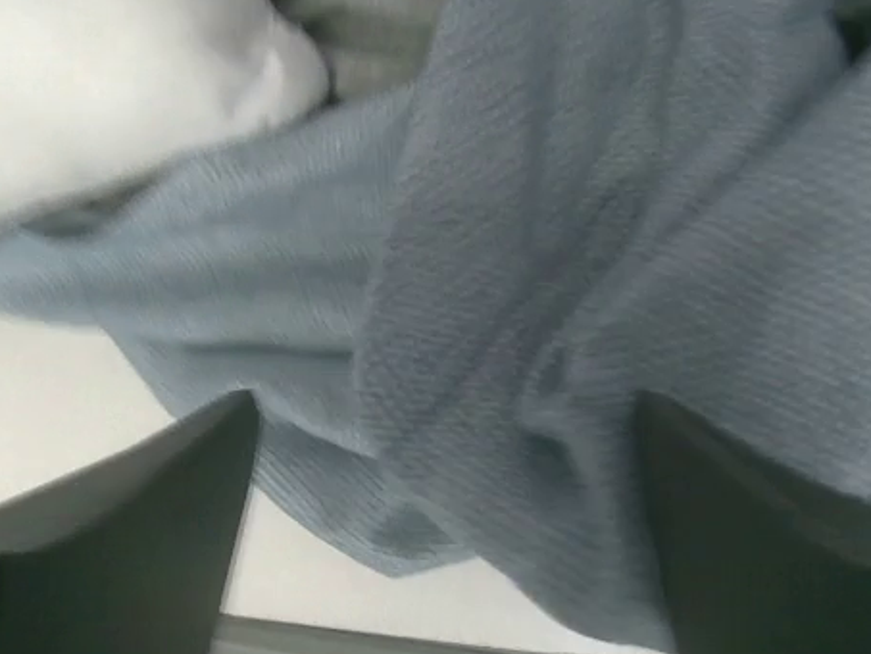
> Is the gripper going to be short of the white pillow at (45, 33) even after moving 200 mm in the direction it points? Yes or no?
No.
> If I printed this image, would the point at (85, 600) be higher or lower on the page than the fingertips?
Lower.
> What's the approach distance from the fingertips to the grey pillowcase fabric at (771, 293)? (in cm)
~1.6 cm.
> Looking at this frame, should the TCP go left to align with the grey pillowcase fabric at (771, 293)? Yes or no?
No.
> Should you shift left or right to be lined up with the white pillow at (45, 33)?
Left.
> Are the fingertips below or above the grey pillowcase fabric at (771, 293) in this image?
Below.
